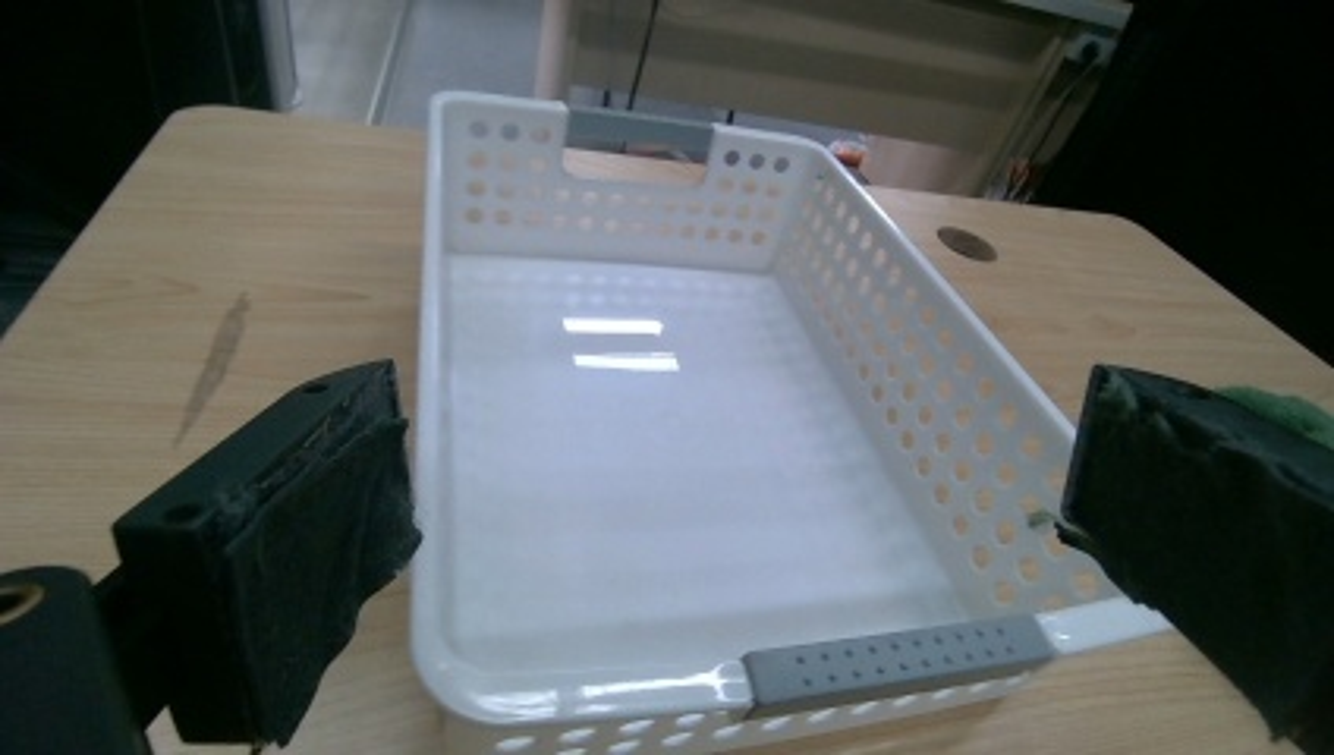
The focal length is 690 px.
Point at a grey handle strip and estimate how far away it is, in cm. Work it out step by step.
Location: (895, 662)
Edge pixels: (895, 634), (904, 693)
Span in pixels = sqrt((904 - 895)^2 + (693 - 634)^2) = 60 px
True span: about 1.4 cm
Depth = focal length * true span / span in pixels = 690 * 1.4 / 60 = 16.1 cm
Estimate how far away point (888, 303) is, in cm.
31.9
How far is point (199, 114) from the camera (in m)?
0.421
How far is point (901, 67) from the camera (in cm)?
164.0
